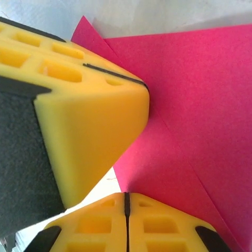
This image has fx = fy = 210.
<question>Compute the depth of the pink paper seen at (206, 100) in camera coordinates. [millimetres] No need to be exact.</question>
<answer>The pink paper seen at (206, 100) has a depth from the camera of 59 mm.</answer>
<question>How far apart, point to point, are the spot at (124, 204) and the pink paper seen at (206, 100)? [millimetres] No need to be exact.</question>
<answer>The Euclidean distance from the spot at (124, 204) to the pink paper seen at (206, 100) measures 47 mm.</answer>
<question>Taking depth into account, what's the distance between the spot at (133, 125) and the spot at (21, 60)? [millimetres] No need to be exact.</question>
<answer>The distance separating the spot at (133, 125) and the spot at (21, 60) is roughly 36 mm.</answer>
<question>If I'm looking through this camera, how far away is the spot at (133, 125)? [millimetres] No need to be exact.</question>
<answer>The camera sees the spot at (133, 125) at a depth of 65 mm.</answer>
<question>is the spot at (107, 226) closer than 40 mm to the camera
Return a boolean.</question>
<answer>false</answer>
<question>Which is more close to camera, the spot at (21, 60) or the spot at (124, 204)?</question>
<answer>In this photo, of the spot at (21, 60) and the spot at (124, 204), the one closer to the camera is the spot at (21, 60).</answer>
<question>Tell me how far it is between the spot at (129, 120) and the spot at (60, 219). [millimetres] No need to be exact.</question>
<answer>The real-world distance between the spot at (129, 120) and the spot at (60, 219) is approximately 40 mm.</answer>
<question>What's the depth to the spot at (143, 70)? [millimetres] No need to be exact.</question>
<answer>The distance between the lens and the spot at (143, 70) is 72 mm.</answer>
